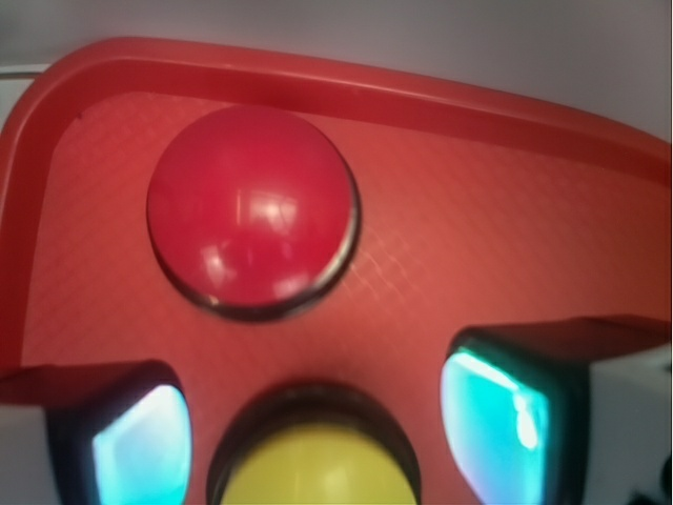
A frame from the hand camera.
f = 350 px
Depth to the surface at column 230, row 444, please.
12.7cm

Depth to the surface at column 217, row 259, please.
11.8cm

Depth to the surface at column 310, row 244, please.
12.2cm

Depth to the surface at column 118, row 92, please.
15.6cm

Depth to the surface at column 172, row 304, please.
15.0cm

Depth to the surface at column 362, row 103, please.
15.6cm

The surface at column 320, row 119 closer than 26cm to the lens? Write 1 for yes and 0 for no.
1

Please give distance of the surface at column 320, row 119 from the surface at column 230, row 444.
14.4cm

